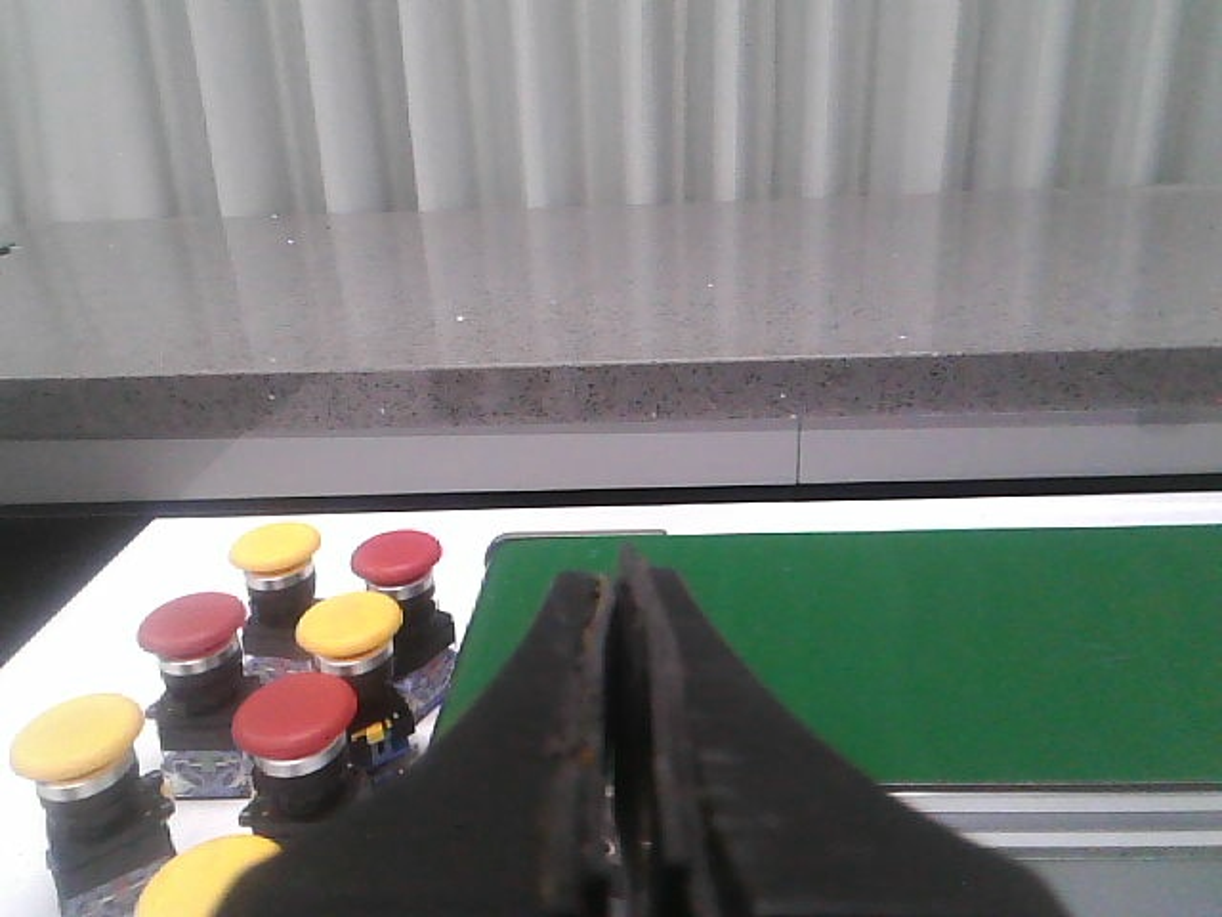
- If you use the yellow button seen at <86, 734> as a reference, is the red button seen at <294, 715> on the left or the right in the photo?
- Right.
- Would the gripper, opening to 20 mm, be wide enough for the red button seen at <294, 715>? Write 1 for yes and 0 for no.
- 0
